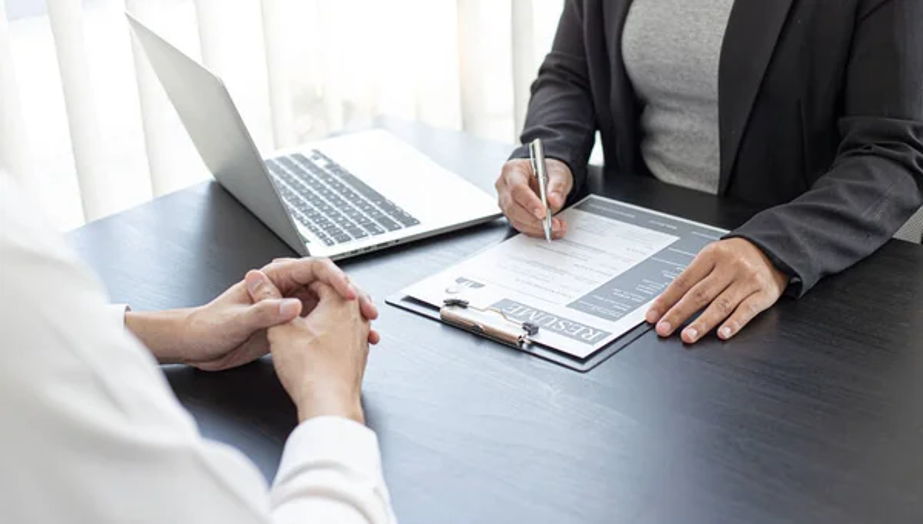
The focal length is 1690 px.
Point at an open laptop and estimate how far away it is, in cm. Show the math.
Pixel: (316, 174)
Opposite edges: (131, 26), (488, 220)
Span in the image = √((488 − 131)² + (220 − 26)²) = 406 px
True span ≈ 41.6 cm
Distance from the camera = focal length × true span ÷ span in the image = 1690 × 41.6 ÷ 406 = 173.2 cm
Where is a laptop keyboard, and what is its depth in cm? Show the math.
Pixel: (334, 200)
Opposite edges: (266, 166), (416, 225)
Span in the image = √((416 − 266)² + (225 − 166)²) = 161 px
True span ≈ 16.6 cm
Distance from the camera = focal length × true span ÷ span in the image = 1690 × 16.6 ÷ 161 = 174.2 cm
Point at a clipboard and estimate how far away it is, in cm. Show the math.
Pixel: (511, 331)
Opposite edges: (385, 300), (616, 352)
Span in the image = √((616 − 385)² + (352 − 300)²) = 237 px
True span ≈ 20.9 cm
Distance from the camera = focal length × true span ÷ span in the image = 1690 × 20.9 ÷ 237 = 149.0 cm
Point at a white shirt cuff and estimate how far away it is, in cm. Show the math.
Pixel: (331, 447)
Opposite edges: (283, 451), (377, 446)
Span in the image = √((377 − 283)² + (451 − 446)²) = 94 px
True span ≈ 7.0 cm
Distance from the camera = focal length × true span ÷ span in the image = 1690 × 7.0 ÷ 94 = 125.9 cm
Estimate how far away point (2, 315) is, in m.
1.01
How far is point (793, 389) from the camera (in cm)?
139.1
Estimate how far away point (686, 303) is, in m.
1.49
